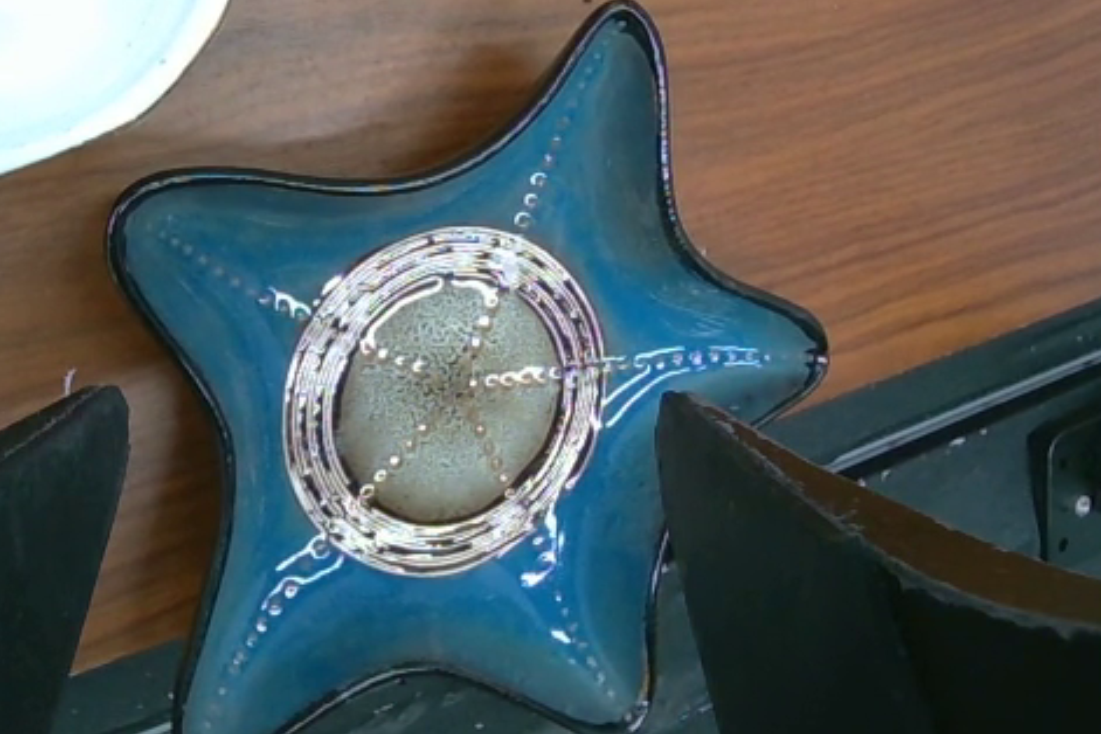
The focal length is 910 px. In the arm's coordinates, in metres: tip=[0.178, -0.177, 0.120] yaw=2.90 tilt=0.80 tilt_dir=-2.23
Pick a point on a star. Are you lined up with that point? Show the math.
Star: pixel (449, 417)
Where the gripper would land if it went straight down: (257, 311)
Error right in the image ≈ 0.058 m
Error up in the image ≈ -0.037 m
Image right, in the arm's axes = (cos(yaw), sin(yaw)) = (cos(2.90), sin(2.90)) = (-0.971, 0.239)
Image up, in the arm's axes = (-sin(yaw), cos(yaw)) = (-0.239, -0.971)
Move = error right × image right + error up × image up = 0.058 × (-0.971, 0.239) + (-0.037) × (-0.239, -0.971) = (-0.047, 0.050) m
Goal = tip + move = (0.178, -0.177) + (-0.047, 0.050) = (0.131, -0.127) m
Length of the move = √((-0.047)² + 0.050²) = 0.069 m
Lined up (within 0.02 m)? 0.069 ≥ 0.02, so no
